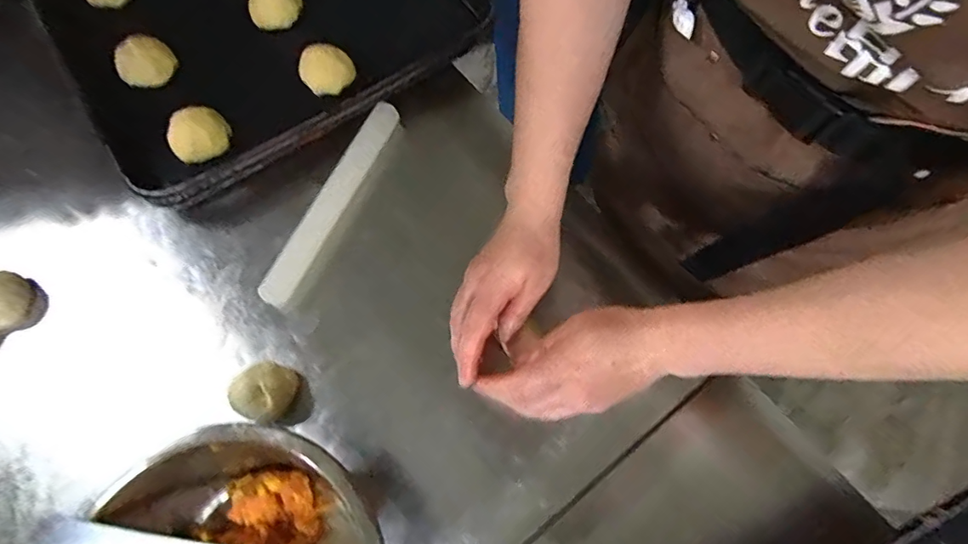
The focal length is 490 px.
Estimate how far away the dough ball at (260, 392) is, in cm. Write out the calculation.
Endpoints: (280, 364), (247, 419)
True span ≈ 5.2 cm
Span in pixels = √((280 - 247)² + (419 - 364)²) = 64 px
Depth = focal length · true span / span in pixels = 490 · 5.2 / 64 = 39.8 cm
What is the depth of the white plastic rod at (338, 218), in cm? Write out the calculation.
Endpoints: (398, 111), (272, 305)
True span ≈ 21.8 cm
Span in pixels = √((398 - 272)² + (305 - 111)²) = 231 px
Depth = focal length · true span / span in pixels = 490 · 21.8 / 231 = 46.2 cm
